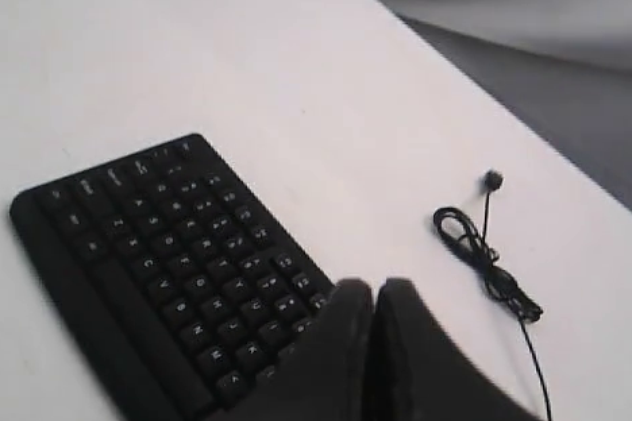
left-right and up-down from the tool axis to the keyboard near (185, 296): Left: 0.108 m and down: 0.140 m
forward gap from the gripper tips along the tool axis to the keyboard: 0.259 m
